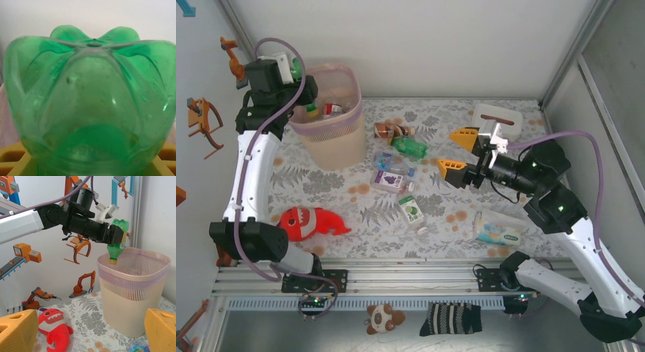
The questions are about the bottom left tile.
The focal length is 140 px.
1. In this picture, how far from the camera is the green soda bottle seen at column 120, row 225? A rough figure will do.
About 50 cm
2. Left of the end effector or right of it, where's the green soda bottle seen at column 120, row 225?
Right
